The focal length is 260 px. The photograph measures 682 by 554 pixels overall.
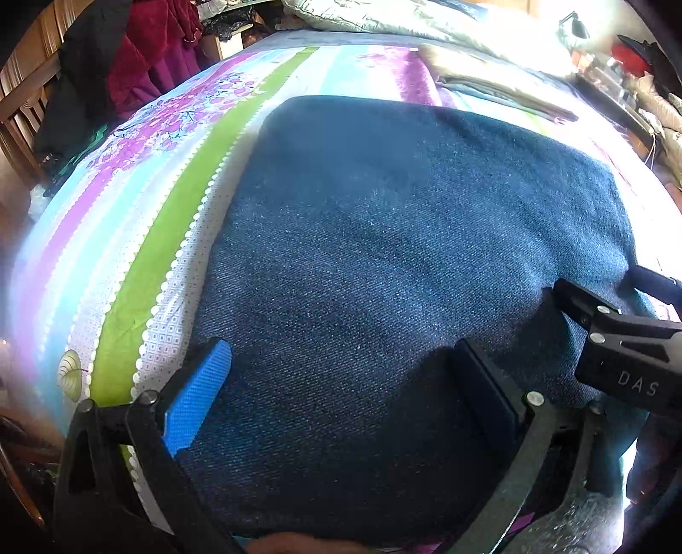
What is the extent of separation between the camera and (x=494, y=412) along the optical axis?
0.066 meters

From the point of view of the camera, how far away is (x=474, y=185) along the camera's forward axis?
13.9cm

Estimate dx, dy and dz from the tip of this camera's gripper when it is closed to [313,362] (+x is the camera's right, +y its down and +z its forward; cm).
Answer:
(-0.9, 0.1, -3.0)

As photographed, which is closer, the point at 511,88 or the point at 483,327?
the point at 483,327

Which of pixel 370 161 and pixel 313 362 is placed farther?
pixel 370 161

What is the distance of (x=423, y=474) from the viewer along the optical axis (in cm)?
7.4

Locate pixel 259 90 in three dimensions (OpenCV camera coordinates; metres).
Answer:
(-0.122, -0.289, 0.327)

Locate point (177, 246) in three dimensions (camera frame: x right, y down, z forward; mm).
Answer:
(-112, -19, 160)

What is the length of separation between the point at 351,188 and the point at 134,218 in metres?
0.201

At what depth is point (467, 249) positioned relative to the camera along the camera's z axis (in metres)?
0.118

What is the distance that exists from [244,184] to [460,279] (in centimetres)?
13.9

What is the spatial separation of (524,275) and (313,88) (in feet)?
1.169

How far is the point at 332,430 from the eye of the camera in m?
0.087

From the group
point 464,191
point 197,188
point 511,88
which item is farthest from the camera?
point 511,88

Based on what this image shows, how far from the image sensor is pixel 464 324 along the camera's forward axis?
0.102 meters

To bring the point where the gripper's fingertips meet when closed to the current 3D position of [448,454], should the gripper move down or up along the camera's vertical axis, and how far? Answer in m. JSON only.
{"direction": "down", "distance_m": 0.035}

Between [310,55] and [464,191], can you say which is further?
[310,55]

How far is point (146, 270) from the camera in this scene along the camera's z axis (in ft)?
0.494

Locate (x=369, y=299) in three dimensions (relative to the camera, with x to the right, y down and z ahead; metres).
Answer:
(0.014, 0.011, 0.109)

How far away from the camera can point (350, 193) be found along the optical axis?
138mm

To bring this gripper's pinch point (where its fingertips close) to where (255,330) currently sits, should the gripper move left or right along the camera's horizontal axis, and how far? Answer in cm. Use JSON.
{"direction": "left", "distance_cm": 3.5}

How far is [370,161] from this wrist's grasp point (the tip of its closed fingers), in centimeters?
10.7

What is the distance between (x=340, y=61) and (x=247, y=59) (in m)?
0.320

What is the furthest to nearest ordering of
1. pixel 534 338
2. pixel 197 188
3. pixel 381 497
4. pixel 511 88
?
pixel 511 88, pixel 197 188, pixel 534 338, pixel 381 497

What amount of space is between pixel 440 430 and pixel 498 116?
356 millimetres

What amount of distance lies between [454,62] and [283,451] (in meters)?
0.586

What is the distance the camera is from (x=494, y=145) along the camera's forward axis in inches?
6.25
